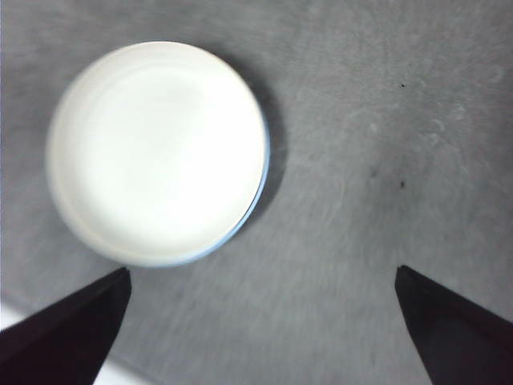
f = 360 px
* **the white plate at pixel (156, 153) sideways distance from gripper:** 4.0 inches left.
* **the blue plate at pixel (256, 196) along-axis offset from the gripper tips:** 7.0 inches.
* **depth of the white plate at pixel (156, 153):** 13.7 inches.
